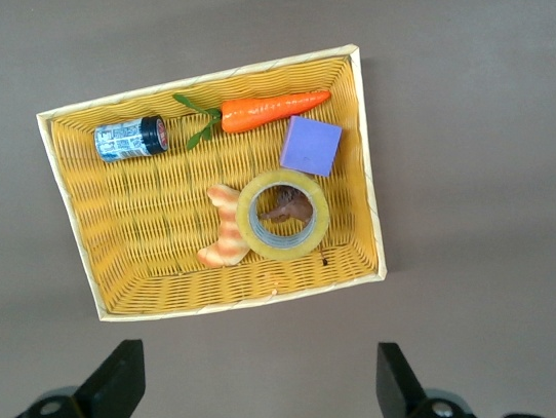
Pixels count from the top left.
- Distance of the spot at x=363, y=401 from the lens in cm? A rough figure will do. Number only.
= 61
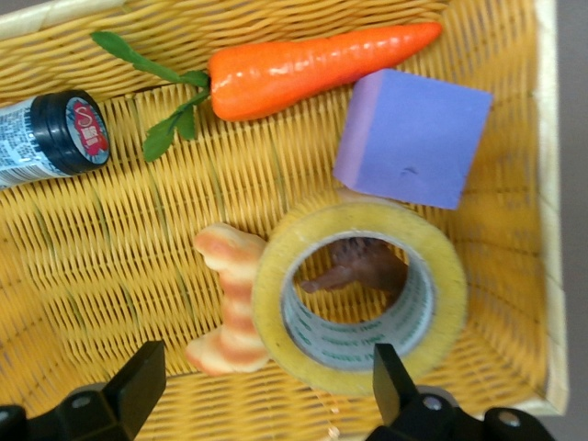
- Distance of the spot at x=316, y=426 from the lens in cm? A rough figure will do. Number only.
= 24
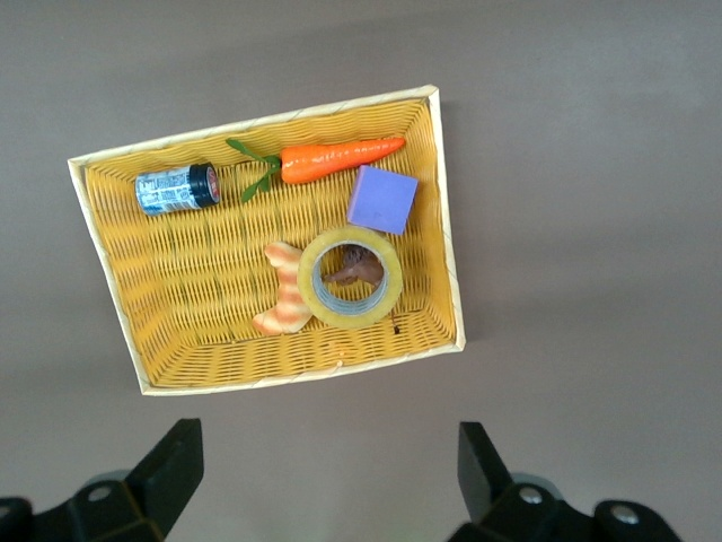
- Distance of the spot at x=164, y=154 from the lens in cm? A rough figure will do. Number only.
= 46
